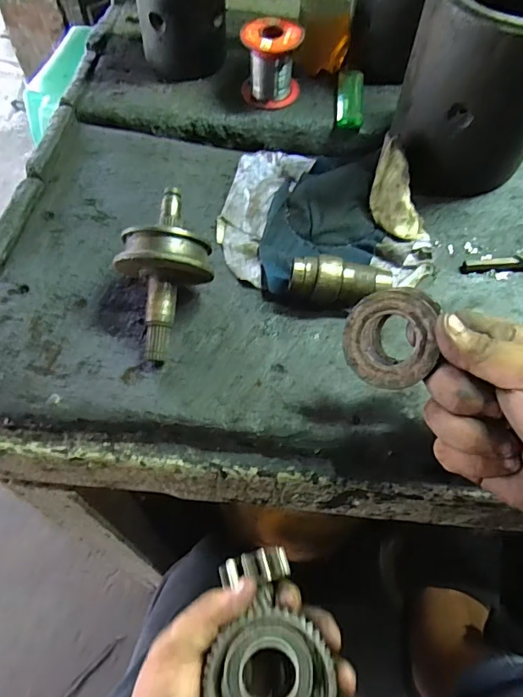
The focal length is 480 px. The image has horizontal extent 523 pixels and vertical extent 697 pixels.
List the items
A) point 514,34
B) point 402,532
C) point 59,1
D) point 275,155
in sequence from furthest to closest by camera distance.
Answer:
point 59,1
point 402,532
point 275,155
point 514,34

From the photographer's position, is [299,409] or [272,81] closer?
[299,409]

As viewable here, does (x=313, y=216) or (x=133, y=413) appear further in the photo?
(x=313, y=216)

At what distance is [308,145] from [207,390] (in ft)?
0.858

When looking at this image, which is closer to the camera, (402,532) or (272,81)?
(272,81)

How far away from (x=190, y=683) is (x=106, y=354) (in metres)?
0.195

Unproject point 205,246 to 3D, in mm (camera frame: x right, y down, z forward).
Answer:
(-38, -68, 318)

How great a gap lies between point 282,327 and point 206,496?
0.132m

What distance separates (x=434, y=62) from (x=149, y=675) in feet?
1.315

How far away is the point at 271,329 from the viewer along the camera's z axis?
1.098 feet

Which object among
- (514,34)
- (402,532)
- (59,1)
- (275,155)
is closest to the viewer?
(514,34)

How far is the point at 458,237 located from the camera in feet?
1.236

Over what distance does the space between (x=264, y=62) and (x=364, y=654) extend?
37.96 inches

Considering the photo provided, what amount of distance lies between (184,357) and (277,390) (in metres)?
0.068

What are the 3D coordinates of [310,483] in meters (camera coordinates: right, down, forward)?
(0.032, 0.088, 0.309)

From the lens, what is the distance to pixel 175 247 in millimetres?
303

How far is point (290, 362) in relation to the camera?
1.055 ft

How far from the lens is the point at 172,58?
0.436m

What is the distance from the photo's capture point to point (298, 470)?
30.4cm

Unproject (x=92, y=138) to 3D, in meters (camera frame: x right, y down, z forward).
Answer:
(-0.148, -0.184, 0.417)

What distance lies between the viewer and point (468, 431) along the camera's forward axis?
226 mm

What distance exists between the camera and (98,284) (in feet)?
1.141

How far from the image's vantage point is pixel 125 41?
479 millimetres
